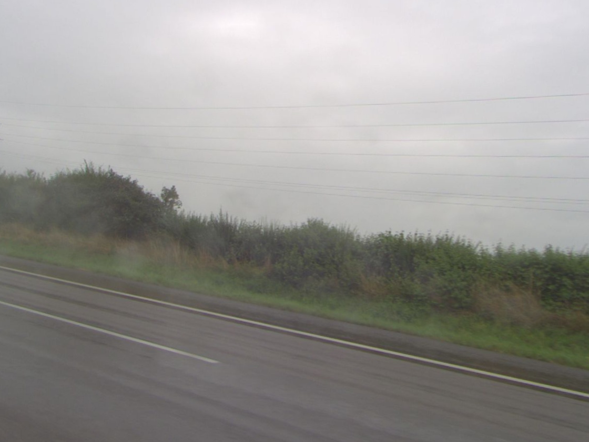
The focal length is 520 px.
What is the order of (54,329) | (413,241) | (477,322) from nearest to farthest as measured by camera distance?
(54,329) → (477,322) → (413,241)

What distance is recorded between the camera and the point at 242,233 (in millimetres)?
22590

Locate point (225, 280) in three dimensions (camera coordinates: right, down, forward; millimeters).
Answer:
(-2589, 2165, 19417)

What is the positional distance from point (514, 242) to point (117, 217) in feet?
59.4

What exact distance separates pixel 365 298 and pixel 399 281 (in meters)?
1.51

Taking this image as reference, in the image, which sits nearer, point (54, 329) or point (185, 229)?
point (54, 329)

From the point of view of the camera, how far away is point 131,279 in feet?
59.6

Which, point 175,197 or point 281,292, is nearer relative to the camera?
point 281,292

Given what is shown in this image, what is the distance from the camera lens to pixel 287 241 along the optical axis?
21491 mm

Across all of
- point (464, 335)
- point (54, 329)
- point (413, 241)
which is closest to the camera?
point (54, 329)

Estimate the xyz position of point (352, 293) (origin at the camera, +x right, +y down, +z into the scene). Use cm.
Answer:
(196, 239, 1765)

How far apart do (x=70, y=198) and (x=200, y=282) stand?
45.6 feet

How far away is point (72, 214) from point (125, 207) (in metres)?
4.07

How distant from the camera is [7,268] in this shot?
15693mm

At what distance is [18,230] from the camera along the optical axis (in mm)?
28473

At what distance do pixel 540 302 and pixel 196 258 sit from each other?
1322cm

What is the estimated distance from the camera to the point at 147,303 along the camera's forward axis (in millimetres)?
11723

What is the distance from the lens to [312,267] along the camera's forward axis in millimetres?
19286

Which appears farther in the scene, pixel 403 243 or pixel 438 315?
pixel 403 243

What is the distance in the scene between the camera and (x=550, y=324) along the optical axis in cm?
1460

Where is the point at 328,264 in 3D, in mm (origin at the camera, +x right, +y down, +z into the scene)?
(1246, 1555, 18941)

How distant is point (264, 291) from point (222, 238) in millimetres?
4979

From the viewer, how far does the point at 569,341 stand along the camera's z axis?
1382 centimetres
